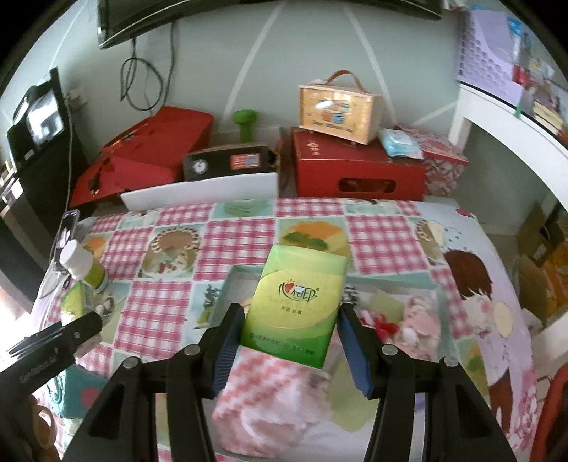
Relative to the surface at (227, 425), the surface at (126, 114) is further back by 320 millimetres.
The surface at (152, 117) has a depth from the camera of 466 millimetres.
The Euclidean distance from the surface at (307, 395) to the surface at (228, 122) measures 718 millimetres.
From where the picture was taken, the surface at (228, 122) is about 591 millimetres away.
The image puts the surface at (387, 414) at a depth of 44 millimetres.
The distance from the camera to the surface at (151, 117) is 466 millimetres.
